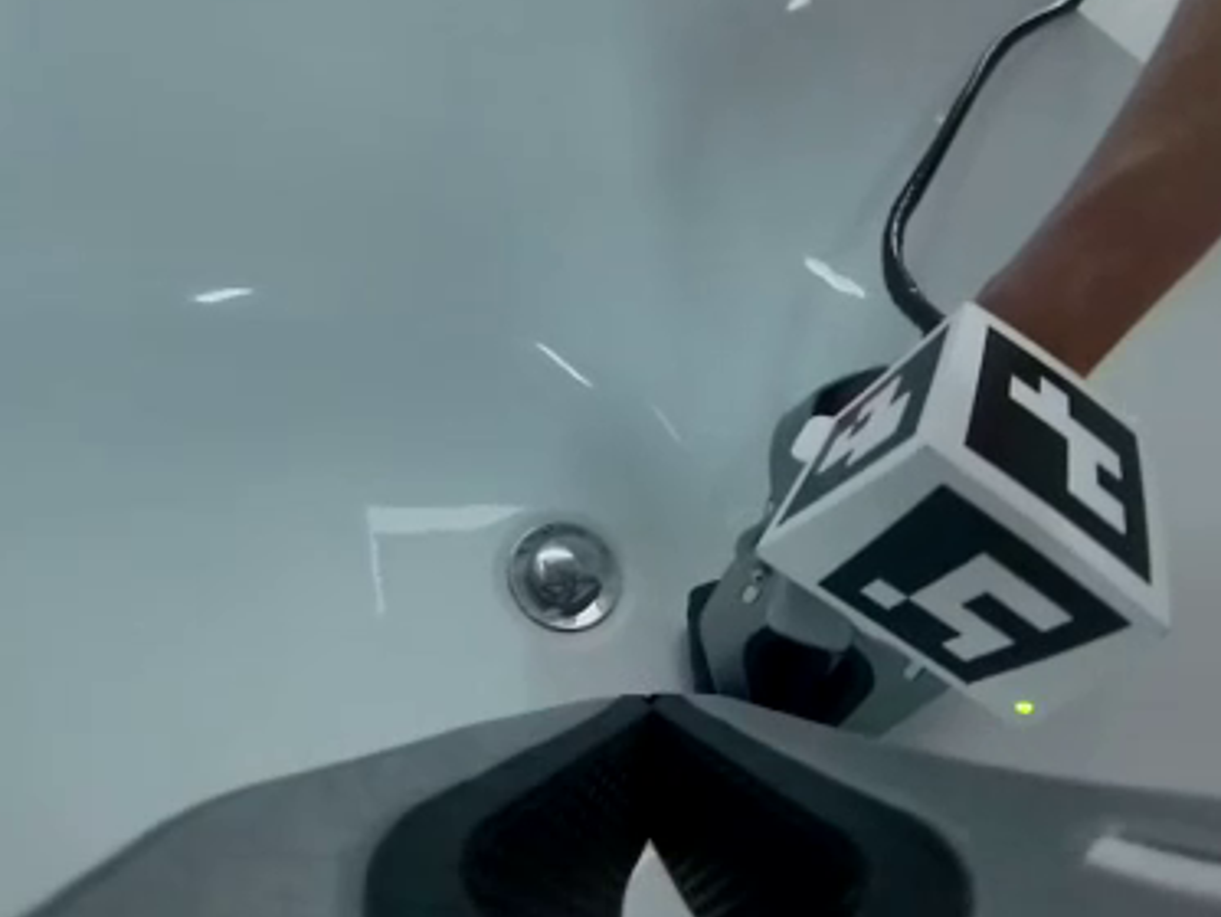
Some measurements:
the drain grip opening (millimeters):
66
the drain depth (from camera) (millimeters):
283
